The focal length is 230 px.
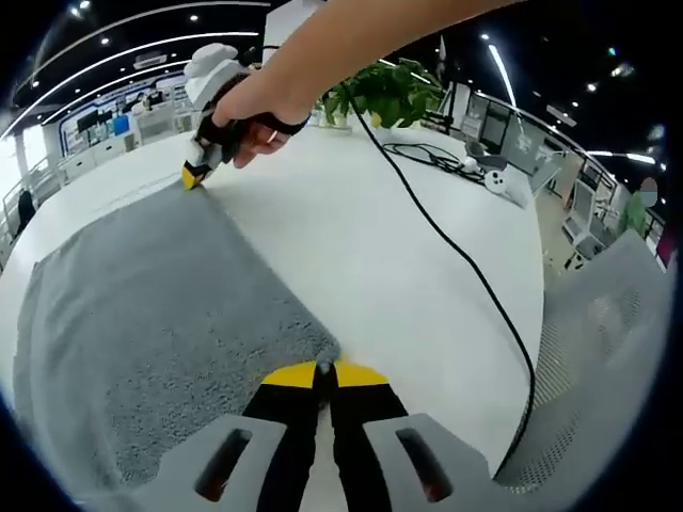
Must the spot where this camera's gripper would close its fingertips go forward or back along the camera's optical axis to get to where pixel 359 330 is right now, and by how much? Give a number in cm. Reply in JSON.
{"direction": "forward", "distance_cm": 3.0}

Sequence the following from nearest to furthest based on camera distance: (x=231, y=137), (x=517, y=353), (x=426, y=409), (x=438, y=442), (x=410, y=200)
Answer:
(x=438, y=442), (x=426, y=409), (x=517, y=353), (x=231, y=137), (x=410, y=200)

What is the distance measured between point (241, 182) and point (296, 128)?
14.7 cm

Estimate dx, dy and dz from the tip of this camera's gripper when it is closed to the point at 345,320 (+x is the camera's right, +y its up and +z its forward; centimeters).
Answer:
(1.0, 0.7, 3.5)

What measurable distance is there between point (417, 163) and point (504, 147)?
634.1 centimetres

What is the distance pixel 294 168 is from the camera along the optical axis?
1.222 feet

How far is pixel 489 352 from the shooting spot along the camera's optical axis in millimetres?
143

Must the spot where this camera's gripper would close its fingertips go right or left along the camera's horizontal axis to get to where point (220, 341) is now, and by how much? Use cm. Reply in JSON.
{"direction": "left", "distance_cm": 7.1}

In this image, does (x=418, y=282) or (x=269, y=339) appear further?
(x=418, y=282)

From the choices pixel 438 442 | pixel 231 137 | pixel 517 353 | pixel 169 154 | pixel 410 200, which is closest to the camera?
pixel 438 442

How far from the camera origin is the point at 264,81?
13.1cm

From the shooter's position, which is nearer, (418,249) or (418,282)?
(418,282)

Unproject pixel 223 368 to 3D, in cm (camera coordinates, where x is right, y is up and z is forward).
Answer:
(-6.7, -6.5, 11.4)

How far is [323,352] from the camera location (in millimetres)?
130

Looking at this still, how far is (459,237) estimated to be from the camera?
0.265 m

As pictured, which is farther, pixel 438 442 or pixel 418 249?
pixel 418 249

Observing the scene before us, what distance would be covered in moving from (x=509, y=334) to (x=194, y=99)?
398mm

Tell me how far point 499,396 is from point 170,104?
3.232 meters

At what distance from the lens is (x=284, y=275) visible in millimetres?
184

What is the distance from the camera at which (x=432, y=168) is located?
49.9 centimetres

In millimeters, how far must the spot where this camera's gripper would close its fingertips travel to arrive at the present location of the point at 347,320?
37

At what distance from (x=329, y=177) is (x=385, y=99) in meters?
0.385

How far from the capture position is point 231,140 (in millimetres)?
216

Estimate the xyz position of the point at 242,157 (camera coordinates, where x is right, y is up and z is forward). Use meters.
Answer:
(-0.113, 0.127, 0.242)

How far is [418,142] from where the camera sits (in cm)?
75.1

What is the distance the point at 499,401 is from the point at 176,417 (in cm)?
21.8

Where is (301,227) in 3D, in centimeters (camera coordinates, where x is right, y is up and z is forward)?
(-3.5, 3.5, 23.7)
